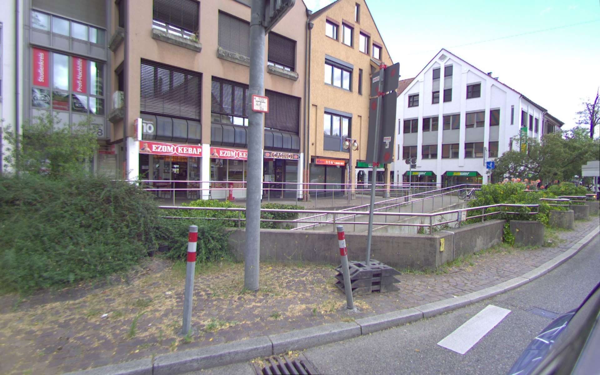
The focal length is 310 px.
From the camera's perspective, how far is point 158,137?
1421cm

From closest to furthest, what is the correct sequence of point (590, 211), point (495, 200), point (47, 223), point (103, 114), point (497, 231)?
point (47, 223)
point (497, 231)
point (495, 200)
point (590, 211)
point (103, 114)

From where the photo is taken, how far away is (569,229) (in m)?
9.86

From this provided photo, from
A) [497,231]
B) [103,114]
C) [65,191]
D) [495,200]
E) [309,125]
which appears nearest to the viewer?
[65,191]

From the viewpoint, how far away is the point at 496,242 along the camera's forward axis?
6.97m

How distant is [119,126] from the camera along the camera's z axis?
1444 centimetres

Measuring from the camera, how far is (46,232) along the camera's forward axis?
4.28 metres

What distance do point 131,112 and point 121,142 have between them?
3803 millimetres

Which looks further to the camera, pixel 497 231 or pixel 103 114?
pixel 103 114

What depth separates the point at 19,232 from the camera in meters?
4.06

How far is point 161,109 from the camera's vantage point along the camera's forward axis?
14.2m

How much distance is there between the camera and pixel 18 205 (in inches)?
184

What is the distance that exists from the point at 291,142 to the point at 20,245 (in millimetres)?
15849

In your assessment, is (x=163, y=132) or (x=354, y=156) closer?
(x=163, y=132)

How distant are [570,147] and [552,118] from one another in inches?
862

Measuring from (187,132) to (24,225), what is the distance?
11256mm

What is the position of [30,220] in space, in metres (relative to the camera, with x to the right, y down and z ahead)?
(-3.67, 0.49, 4.30)

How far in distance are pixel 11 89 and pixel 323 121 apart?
52.0 ft

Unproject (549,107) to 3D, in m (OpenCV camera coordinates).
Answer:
(31.49, -9.09, 38.50)

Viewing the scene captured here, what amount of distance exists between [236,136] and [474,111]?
30379mm

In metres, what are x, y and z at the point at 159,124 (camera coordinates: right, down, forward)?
(-6.22, -2.60, 14.10)

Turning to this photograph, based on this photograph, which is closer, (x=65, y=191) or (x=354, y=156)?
(x=65, y=191)

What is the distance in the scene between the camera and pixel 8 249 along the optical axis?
4006mm
